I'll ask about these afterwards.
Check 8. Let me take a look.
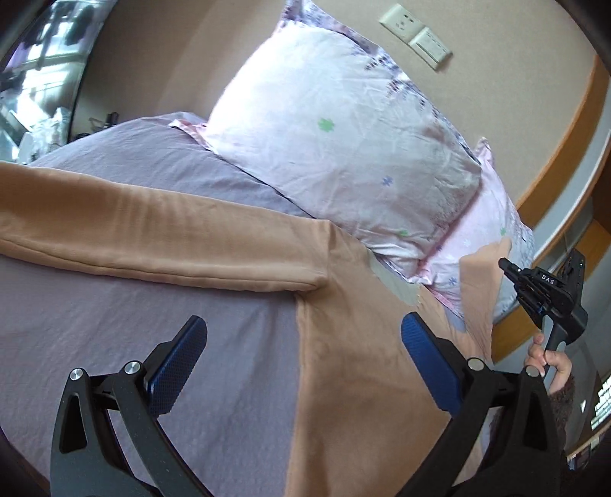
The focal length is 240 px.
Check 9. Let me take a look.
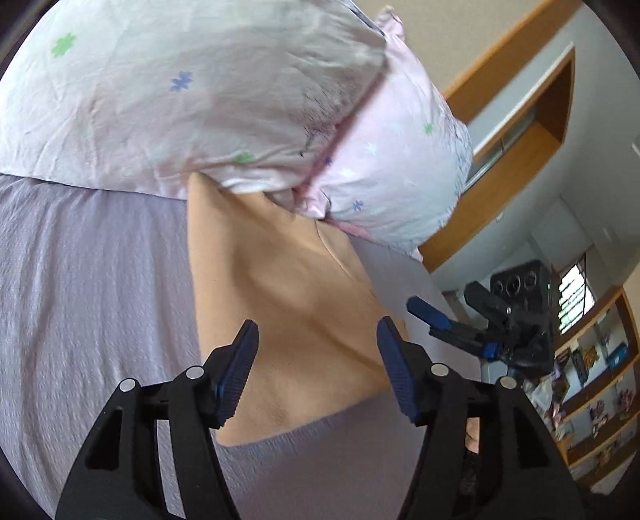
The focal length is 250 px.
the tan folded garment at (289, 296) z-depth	0.20 metres.
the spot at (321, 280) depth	0.24 metres.
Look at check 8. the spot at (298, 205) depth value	0.39 metres.
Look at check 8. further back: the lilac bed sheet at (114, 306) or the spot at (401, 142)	The spot at (401, 142).
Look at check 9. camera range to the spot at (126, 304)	0.14 metres.
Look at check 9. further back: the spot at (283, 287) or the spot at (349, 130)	The spot at (349, 130).
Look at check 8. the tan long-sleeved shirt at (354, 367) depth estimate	0.21 metres.
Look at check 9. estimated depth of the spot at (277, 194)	0.31 metres.
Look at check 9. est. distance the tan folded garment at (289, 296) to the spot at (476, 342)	0.20 metres.
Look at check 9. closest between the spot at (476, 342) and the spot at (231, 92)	The spot at (231, 92).
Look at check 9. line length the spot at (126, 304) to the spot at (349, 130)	0.37 metres.
